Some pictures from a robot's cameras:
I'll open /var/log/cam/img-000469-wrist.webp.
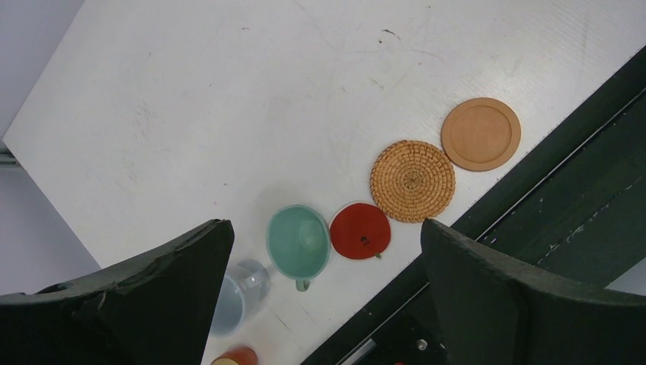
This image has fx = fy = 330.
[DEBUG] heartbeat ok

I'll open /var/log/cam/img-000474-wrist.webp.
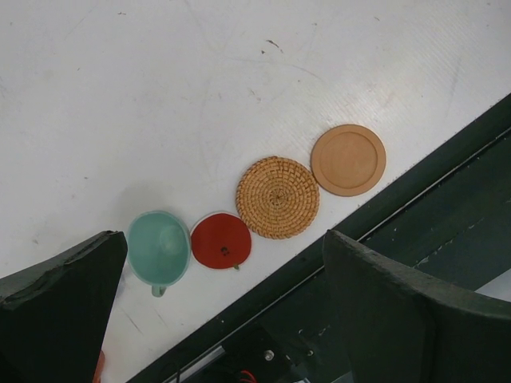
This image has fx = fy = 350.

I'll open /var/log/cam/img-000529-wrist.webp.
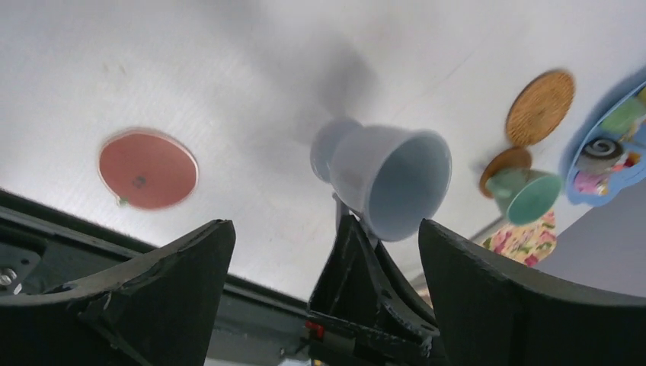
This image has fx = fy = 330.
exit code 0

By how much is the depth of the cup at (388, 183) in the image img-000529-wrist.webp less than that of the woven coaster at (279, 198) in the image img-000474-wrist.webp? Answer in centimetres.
17.4
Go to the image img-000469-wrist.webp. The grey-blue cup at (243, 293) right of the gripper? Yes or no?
No.
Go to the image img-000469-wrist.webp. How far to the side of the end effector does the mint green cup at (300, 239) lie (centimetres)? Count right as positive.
-3.8
